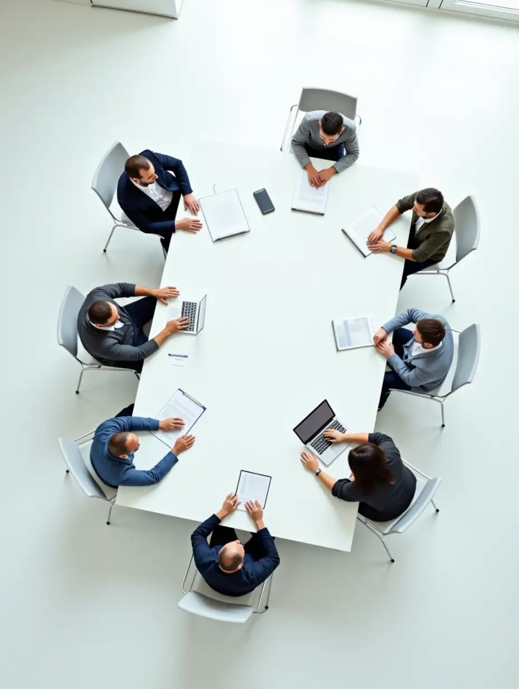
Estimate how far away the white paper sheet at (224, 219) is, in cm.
331.6
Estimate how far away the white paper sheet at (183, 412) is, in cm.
300.8
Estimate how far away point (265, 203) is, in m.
3.328
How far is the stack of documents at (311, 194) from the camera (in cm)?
333.8
